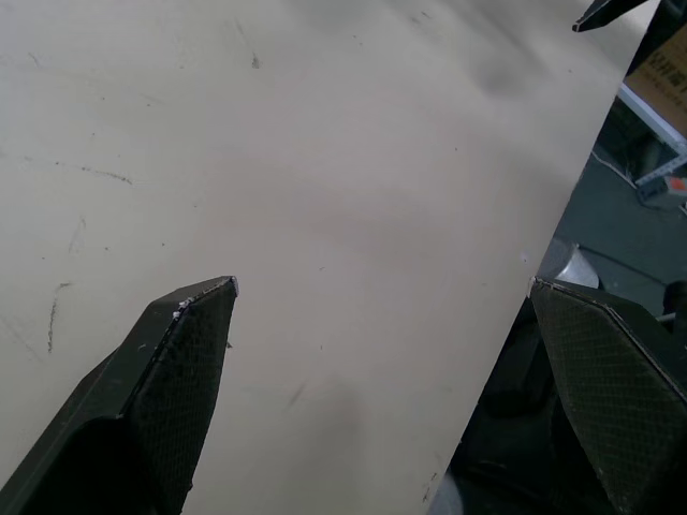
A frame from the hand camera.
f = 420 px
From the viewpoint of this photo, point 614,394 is 0.070 metres away.
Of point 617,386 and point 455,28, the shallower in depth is point 617,386.
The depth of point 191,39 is 0.166 metres.
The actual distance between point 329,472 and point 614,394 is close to 0.078 metres.
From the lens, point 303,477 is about 0.112 metres away.
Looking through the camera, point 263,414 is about 0.115 metres away.
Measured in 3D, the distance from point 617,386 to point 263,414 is 0.084 metres.
